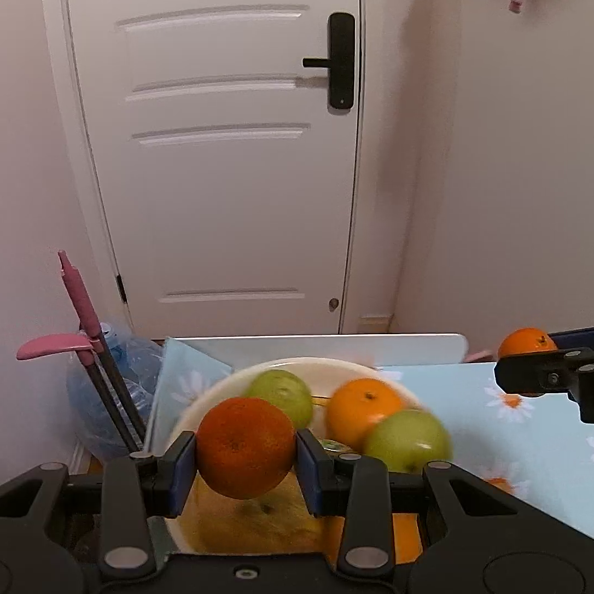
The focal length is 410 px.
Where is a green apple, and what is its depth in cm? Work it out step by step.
Position in the image: (278, 387)
Endpoints: (257, 376), (313, 413)
Size in the image = sqrt((313 - 257)^2 + (413 - 376)^2) = 67 px
True size ≈ 4.8 cm
Depth = focal length * true size / size in the image = 410 * 4.8 / 67 = 29.4 cm
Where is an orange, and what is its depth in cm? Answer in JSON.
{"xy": [360, 404], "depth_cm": 27.0}
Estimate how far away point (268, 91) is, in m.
0.927
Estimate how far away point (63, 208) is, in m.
1.031
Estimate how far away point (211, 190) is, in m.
1.133
